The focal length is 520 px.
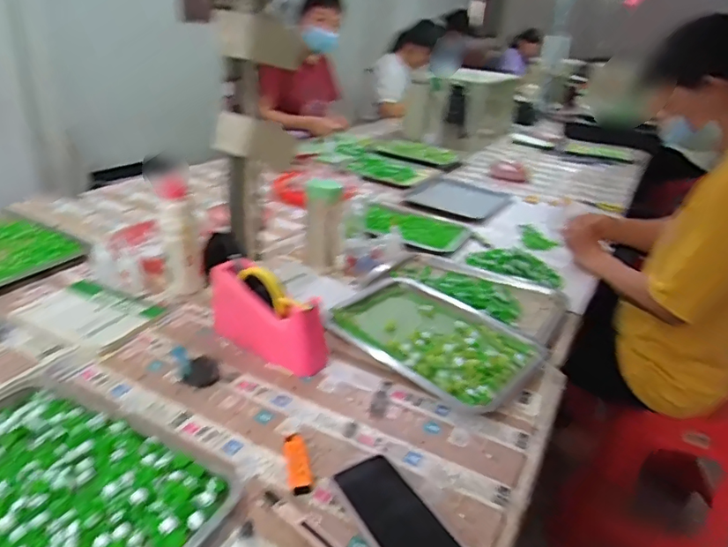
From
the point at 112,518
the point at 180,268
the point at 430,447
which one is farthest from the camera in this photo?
the point at 180,268

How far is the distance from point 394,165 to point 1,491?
169.2 cm

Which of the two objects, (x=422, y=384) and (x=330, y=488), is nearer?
(x=330, y=488)

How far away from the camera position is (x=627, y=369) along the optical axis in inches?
46.00

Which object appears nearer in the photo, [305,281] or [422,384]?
[422,384]

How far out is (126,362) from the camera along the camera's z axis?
0.784 meters

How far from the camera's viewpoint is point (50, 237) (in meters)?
1.042

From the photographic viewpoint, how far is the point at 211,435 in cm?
64.1

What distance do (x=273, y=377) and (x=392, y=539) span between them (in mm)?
289

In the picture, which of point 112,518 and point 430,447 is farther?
point 430,447

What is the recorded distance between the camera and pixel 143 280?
3.102 feet

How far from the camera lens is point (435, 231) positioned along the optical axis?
1.299 meters

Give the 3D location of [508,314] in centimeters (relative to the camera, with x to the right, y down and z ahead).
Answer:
(26.4, 7.5, 95.8)

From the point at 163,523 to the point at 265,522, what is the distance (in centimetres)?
9.8

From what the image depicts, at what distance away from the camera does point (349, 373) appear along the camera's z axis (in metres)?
0.763

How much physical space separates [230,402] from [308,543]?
248 millimetres

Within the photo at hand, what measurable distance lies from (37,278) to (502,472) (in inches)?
33.90

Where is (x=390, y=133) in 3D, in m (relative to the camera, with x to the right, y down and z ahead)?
(0.131, -0.680, 2.548)

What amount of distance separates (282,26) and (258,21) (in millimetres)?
71

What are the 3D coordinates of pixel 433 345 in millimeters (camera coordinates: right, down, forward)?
(106, 110, 805)

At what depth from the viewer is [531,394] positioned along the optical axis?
0.746 m

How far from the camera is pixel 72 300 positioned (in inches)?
34.99

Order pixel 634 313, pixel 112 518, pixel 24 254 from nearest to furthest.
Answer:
pixel 112 518 → pixel 24 254 → pixel 634 313
